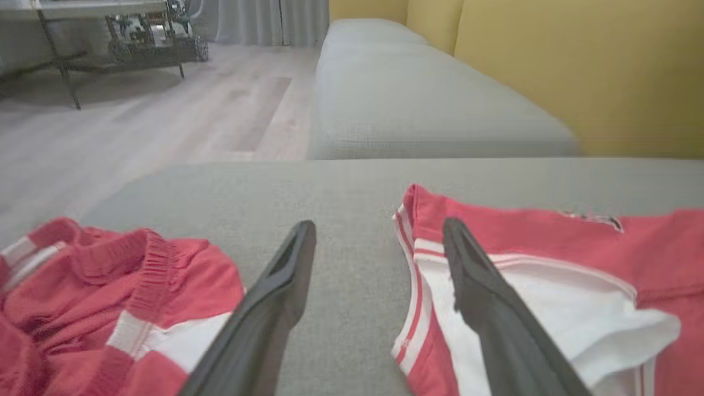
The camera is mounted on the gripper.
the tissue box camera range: Not found.
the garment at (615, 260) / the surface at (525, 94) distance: 805 millimeters.
